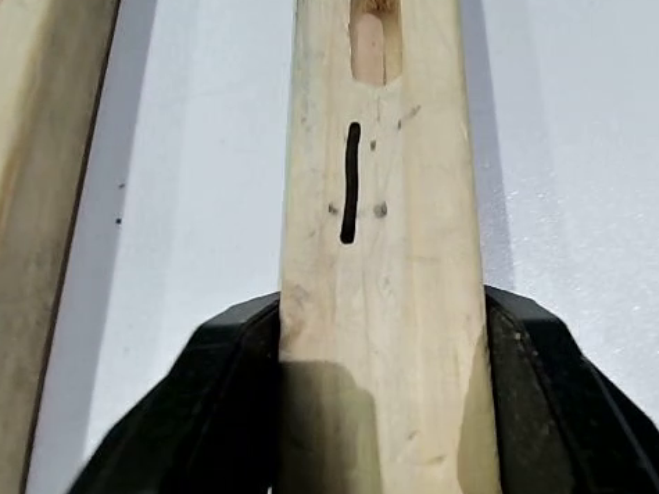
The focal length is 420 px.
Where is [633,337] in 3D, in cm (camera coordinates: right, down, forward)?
(7.4, 2.2, 9.6)

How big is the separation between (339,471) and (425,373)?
0.077ft

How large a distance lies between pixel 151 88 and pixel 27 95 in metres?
0.037

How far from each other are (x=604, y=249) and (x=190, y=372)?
10.3 centimetres

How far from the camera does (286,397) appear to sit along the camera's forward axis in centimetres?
8.0

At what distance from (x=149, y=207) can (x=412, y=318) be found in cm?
9.3

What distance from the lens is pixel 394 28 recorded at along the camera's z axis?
0.109 meters

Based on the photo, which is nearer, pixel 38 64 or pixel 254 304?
pixel 254 304

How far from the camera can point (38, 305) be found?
0.125 meters

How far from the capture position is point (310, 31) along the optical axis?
111 millimetres

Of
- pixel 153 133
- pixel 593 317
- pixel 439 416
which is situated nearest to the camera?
pixel 439 416

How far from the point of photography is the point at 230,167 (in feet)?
0.446

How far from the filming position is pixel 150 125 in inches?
5.76

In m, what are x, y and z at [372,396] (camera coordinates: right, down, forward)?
(0.008, 0.028, 0.077)

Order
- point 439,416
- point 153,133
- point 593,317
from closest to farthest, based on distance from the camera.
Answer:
point 439,416, point 593,317, point 153,133

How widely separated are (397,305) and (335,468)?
3.2 cm

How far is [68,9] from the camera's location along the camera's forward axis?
14.3 centimetres

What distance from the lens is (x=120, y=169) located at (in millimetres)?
142

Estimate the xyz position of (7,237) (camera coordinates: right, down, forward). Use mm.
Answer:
(-80, -2, 114)

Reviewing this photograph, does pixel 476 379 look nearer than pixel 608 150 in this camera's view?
Yes

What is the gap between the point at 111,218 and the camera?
136 millimetres

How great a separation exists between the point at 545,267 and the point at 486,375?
0.046 metres
